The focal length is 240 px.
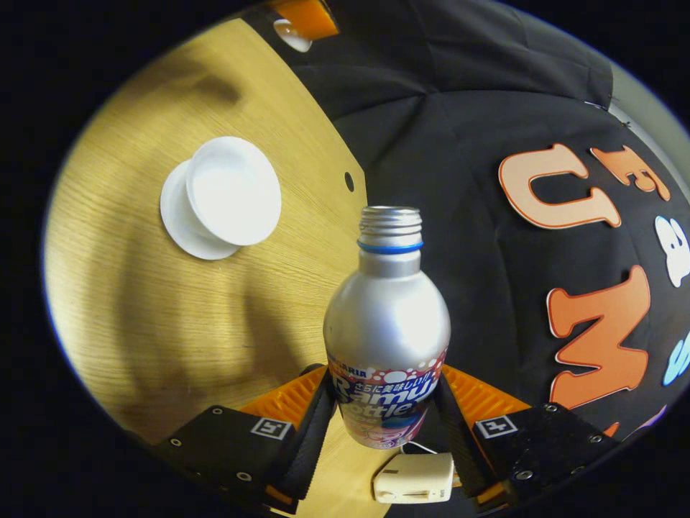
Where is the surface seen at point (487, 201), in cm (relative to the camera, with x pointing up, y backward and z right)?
(15.1, -43.5, 31.6)

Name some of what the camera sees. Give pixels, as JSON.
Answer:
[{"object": "tilted water bottle", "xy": [387, 324]}, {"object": "open teacup", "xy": [233, 191]}]

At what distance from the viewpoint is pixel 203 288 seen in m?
0.16

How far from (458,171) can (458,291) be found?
1.115 feet

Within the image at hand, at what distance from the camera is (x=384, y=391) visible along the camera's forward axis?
8.8cm

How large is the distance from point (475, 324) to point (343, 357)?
1.310 ft

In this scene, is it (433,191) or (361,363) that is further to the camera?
(433,191)

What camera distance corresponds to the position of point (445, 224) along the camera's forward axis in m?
0.48

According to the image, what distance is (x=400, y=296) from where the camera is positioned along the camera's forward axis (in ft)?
0.29

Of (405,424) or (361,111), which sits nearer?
(405,424)

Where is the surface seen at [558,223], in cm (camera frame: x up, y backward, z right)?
(9.4, -33.1, 45.1)

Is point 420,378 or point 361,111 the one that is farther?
point 361,111

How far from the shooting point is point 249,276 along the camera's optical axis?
0.21m

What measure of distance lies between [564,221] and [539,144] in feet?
0.84

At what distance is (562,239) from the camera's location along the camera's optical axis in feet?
1.05

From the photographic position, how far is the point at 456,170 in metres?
0.49

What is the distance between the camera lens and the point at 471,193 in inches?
18.20

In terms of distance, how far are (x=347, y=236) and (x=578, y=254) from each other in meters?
0.49
